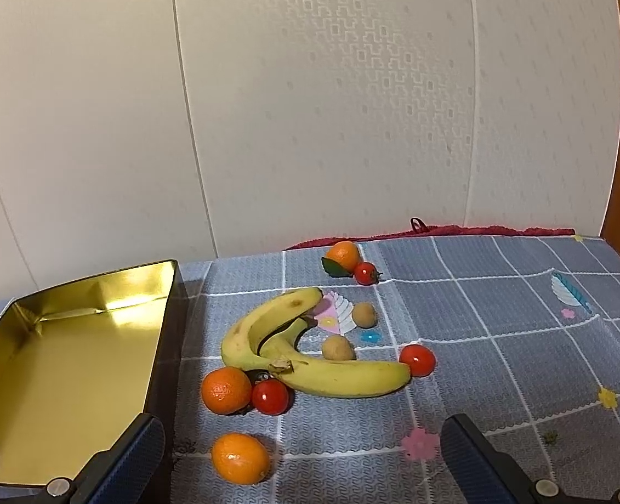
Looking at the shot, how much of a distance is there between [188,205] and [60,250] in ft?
0.88

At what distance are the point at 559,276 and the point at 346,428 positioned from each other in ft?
1.21

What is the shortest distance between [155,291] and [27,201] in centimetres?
33.6

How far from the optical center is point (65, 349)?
31.8cm

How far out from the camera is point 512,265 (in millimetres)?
419

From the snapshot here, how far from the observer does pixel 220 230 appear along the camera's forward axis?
1.640 ft

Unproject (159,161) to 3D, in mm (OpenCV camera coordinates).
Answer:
(-212, -137, 439)

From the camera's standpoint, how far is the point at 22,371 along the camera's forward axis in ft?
0.93

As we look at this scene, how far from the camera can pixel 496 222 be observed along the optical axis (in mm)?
515

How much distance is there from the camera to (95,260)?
49.8cm

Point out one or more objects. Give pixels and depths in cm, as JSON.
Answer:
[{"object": "blue-grey checked tablecloth", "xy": [501, 371], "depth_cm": 26.1}]

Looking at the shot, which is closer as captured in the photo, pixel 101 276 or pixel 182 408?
pixel 182 408

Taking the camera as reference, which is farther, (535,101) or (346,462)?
(535,101)

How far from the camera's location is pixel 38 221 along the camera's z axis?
45.0cm

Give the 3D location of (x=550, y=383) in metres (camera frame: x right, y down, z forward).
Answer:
(0.229, 0.110, 0.240)

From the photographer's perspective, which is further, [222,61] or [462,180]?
[462,180]

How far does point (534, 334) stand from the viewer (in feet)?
0.98

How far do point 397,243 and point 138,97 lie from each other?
419 mm
